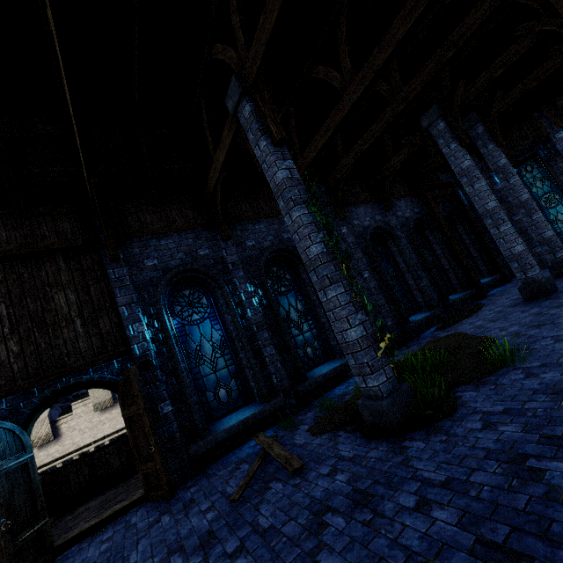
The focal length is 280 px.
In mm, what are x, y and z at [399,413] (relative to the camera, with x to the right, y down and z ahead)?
(1831, 2048, 4355)

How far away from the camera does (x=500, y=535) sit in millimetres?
2135

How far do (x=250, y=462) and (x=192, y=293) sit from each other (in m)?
4.49

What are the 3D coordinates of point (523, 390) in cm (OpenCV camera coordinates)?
(343, 154, 399)

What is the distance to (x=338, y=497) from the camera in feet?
11.1

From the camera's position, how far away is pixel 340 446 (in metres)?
4.64

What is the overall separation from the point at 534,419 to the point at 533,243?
15.7 m

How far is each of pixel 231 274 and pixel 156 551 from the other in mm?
5886

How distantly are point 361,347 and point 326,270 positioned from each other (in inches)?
55.0

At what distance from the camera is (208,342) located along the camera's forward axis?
7.73 metres

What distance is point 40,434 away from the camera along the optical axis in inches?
786

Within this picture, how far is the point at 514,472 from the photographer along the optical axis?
8.70 ft

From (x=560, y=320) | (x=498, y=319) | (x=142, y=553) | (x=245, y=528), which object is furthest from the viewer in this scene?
(x=498, y=319)

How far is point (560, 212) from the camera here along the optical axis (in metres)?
13.9

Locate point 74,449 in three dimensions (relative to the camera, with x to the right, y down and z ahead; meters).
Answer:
(-15.31, 12.38, 20.80)

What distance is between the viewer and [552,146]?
44.1ft

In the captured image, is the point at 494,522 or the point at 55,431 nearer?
the point at 494,522

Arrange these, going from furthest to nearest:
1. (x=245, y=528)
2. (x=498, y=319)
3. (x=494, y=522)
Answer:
(x=498, y=319) > (x=245, y=528) > (x=494, y=522)

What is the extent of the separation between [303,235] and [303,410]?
500 cm

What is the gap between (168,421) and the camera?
20.6 ft

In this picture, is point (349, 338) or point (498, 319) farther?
point (498, 319)

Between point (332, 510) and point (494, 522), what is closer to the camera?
point (494, 522)

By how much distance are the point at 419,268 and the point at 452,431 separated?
966 cm
